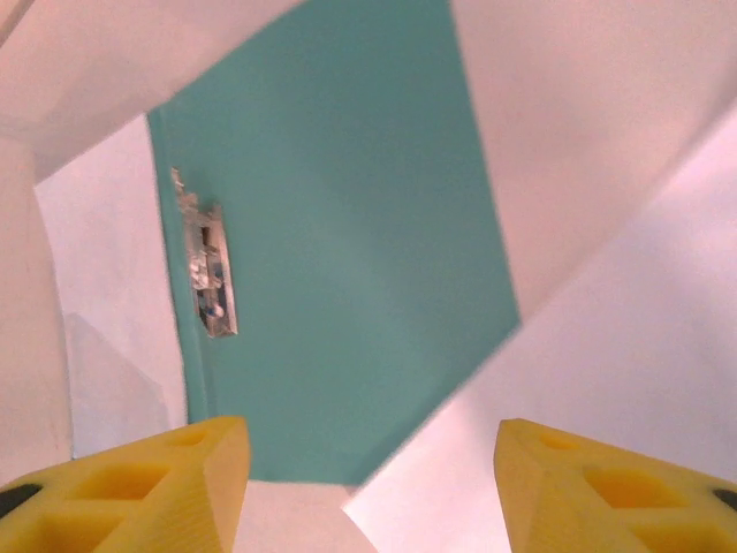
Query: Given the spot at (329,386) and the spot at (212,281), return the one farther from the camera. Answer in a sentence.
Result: It's the spot at (212,281).
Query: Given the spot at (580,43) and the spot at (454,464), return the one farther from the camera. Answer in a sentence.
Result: It's the spot at (454,464).
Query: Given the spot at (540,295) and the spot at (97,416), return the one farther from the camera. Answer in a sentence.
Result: It's the spot at (97,416).
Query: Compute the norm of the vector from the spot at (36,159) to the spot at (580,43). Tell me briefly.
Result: Roughly 22.9 in.
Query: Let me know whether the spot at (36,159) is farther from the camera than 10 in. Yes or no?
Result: Yes.
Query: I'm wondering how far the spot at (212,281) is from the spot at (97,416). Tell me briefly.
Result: About 9.1 in apart.
